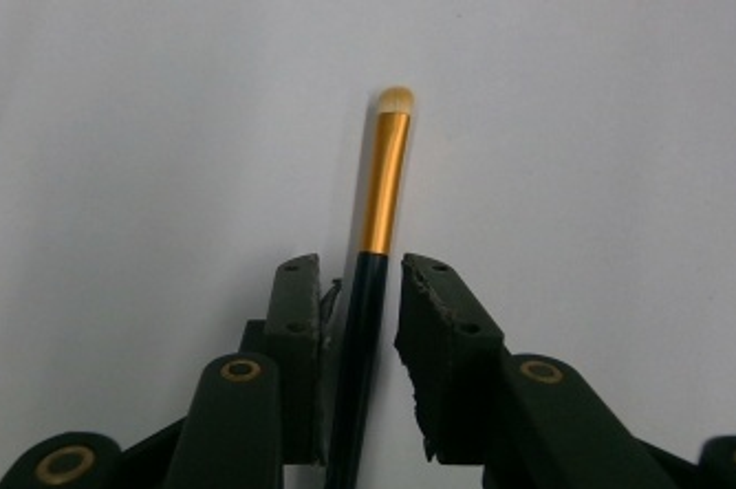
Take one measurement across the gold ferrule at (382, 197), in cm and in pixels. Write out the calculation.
True span ≈ 3.6 cm
Edges: (375, 251), (394, 113)
Apparent span = √((394 - 375)² + (251 - 113)²) = 139 px
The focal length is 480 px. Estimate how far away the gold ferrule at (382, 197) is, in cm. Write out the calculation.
Depth = focal length · true span / apparent span = 480 · 3.6 / 139 = 12.4 cm
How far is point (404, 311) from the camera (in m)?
0.093
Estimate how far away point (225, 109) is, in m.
0.124
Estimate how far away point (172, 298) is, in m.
0.117
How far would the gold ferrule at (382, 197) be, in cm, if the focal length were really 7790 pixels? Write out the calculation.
Depth = focal length · true span / apparent span = 7790 · 3.6 / 139 = 201.8 cm
